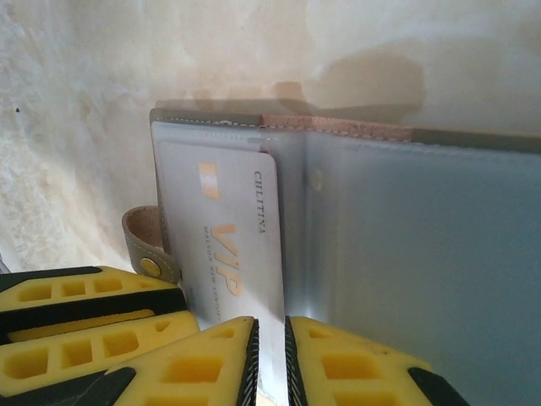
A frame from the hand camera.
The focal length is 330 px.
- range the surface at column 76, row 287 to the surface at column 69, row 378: 48 millimetres
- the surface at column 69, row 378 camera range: 87 millimetres
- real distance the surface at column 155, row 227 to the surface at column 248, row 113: 76 millimetres
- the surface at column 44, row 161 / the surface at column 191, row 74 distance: 187 millimetres
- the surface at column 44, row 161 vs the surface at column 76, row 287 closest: The surface at column 76, row 287
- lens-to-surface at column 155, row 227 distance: 150 millimetres
